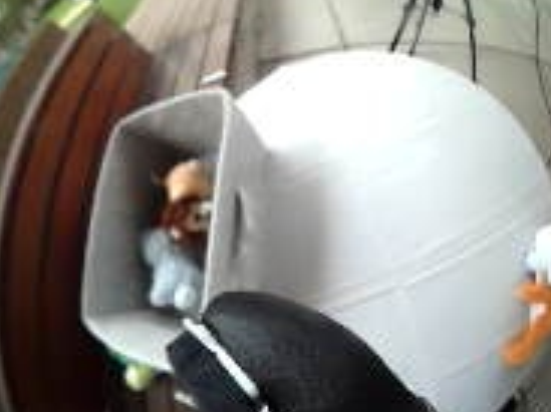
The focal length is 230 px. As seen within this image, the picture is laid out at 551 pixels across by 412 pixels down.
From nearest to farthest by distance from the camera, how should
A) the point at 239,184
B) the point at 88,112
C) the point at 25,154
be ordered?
the point at 239,184 < the point at 25,154 < the point at 88,112

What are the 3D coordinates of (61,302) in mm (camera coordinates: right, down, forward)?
(-878, 441, 678)

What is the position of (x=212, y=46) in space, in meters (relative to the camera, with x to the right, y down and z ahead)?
(-0.292, -0.845, 1.034)

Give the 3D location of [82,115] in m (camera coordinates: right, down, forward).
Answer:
(-0.909, -0.446, 0.823)

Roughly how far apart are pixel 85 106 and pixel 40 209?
56.1cm

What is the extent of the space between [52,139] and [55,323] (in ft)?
2.732

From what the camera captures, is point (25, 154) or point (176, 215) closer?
point (176, 215)

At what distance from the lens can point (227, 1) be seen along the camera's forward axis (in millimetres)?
1144

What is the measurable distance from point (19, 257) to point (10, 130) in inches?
25.21

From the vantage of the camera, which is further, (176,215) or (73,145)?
(73,145)

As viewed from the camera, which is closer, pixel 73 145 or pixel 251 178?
pixel 251 178

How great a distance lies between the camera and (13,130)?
2.016 feet

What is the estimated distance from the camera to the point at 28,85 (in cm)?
65.4

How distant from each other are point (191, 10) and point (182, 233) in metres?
1.699

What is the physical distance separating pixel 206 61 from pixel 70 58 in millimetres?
725

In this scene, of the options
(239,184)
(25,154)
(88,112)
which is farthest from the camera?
(88,112)

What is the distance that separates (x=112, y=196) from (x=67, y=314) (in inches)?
33.39

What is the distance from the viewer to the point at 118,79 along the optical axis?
3.291 ft

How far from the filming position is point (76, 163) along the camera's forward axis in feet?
2.633

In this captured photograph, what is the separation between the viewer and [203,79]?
978 mm

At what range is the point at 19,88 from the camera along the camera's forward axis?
0.613 m

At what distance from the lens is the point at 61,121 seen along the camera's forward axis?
729mm

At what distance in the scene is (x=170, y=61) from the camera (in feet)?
3.603
